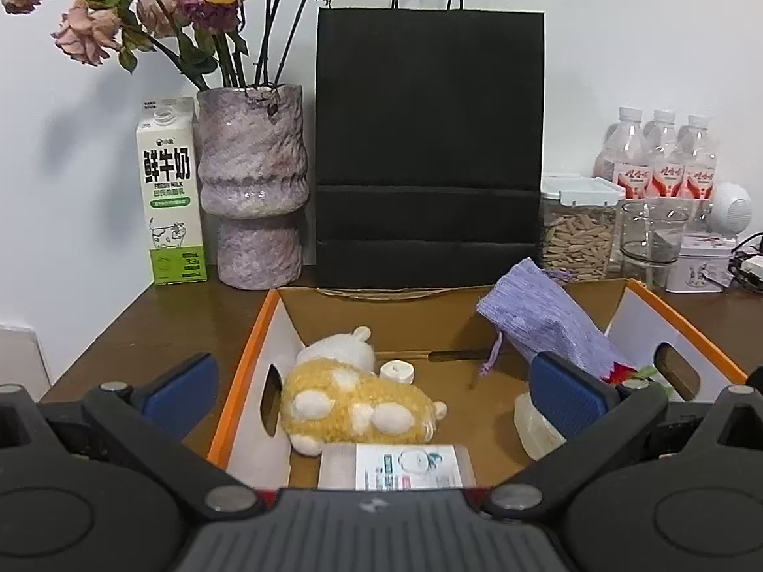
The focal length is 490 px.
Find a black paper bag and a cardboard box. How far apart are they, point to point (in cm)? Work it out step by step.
Black paper bag: pixel (428, 159), depth ≈ 53.3 cm
Cardboard box: pixel (438, 330), depth ≈ 42.6 cm
Offset in the image plane ≈ 16.8 cm
Depth offset = 53.3 - 42.6 = 10.7 cm
Straight-line distance = sqrt(offset in the image plane^2 + depth offset^2) = sqrt(16.8^2 + 10.7^2) = 19.9 cm
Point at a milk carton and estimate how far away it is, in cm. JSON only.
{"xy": [166, 159], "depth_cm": 55.1}
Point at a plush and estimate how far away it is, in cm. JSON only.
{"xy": [333, 396], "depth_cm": 29.5}
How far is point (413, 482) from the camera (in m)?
0.23
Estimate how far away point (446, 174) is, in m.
0.54
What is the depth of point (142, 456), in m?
0.07
